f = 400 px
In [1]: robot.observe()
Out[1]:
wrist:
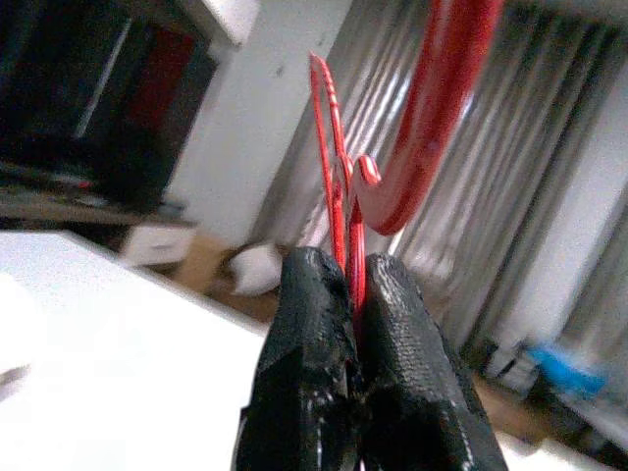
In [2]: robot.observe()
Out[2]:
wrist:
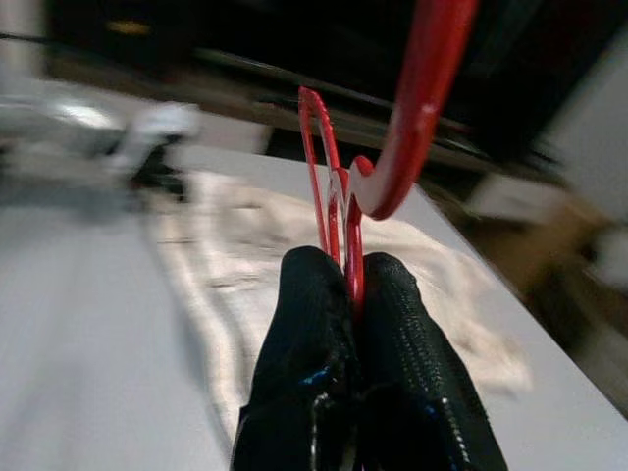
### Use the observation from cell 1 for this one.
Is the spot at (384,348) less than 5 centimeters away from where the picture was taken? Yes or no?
no

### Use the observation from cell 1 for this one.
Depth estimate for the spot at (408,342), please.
6.4 centimeters

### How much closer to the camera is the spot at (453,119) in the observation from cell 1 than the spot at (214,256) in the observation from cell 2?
38.6 centimeters

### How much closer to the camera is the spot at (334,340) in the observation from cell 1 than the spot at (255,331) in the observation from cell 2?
32.9 centimeters

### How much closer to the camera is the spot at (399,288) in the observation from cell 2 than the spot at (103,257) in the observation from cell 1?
71.5 centimeters

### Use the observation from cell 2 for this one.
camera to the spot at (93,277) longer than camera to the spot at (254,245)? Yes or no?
no

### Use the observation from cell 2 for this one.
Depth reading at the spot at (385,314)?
7.0 centimeters

